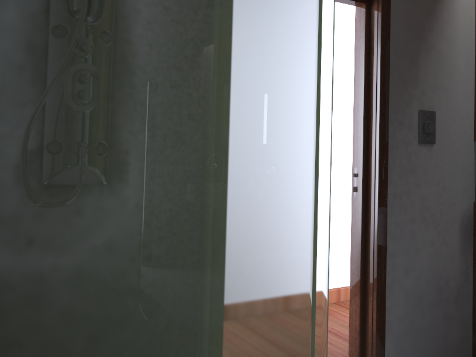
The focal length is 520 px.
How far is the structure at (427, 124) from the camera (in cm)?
256.3
